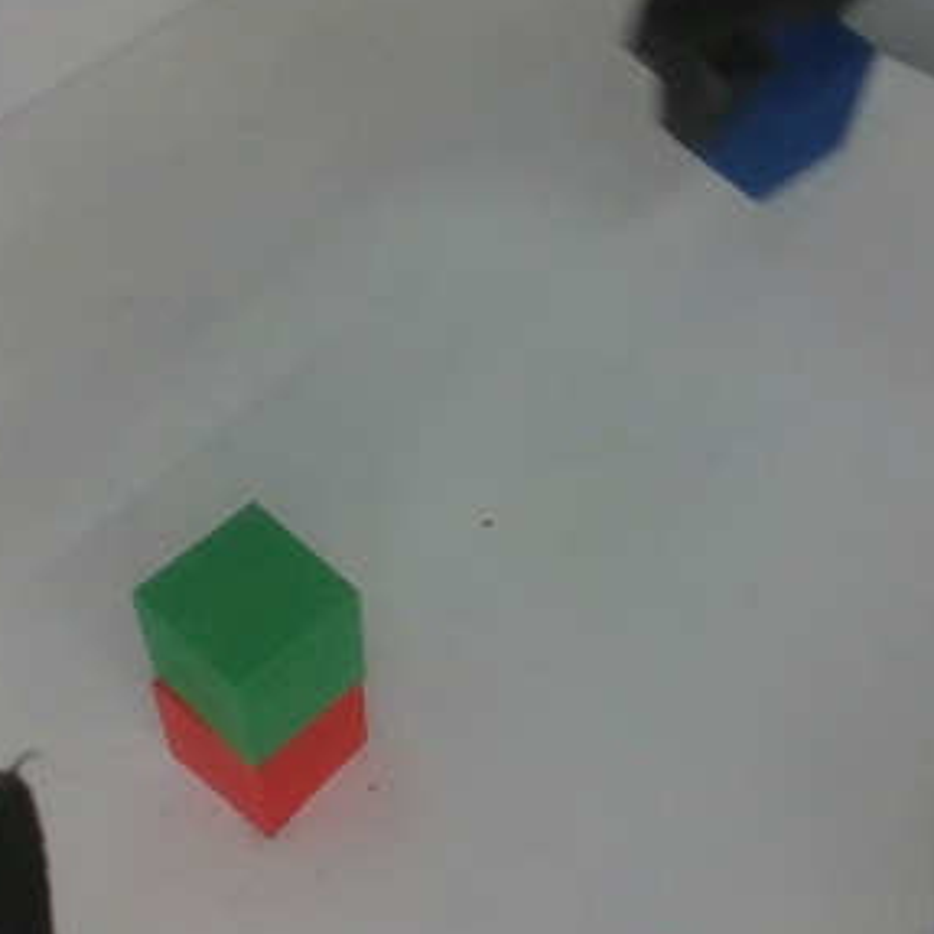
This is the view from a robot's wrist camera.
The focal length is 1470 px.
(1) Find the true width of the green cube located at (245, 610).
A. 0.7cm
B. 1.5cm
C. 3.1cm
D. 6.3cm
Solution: D.
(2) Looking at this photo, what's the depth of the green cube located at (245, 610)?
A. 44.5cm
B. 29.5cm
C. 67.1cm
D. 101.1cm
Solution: A.
